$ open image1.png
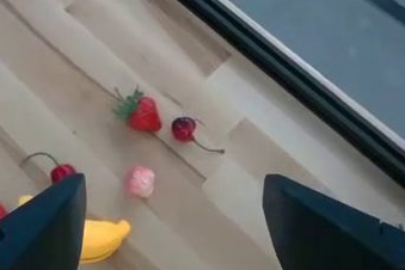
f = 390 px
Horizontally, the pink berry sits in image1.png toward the left.
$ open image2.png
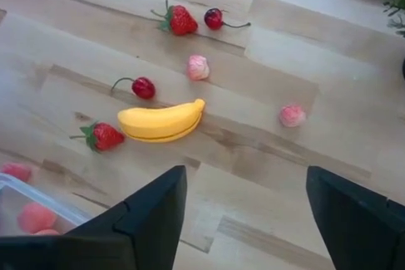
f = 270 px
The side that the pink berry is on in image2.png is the left.
